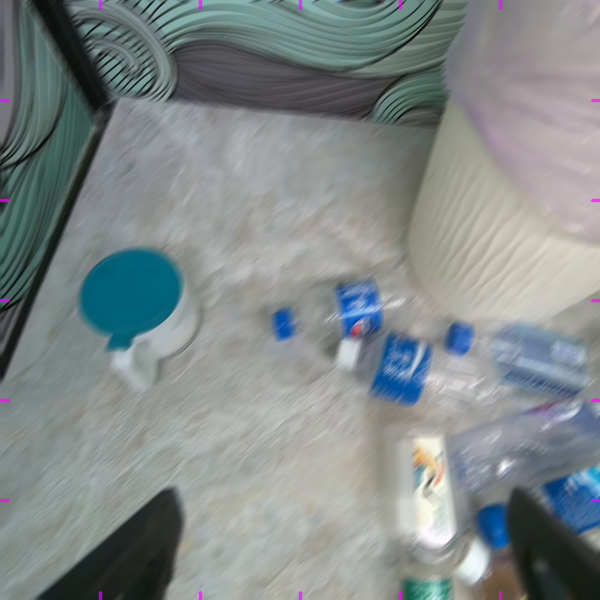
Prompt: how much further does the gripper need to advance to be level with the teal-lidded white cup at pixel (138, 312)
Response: 8.3 inches

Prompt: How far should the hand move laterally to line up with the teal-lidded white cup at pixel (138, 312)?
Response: left by 7.1 inches

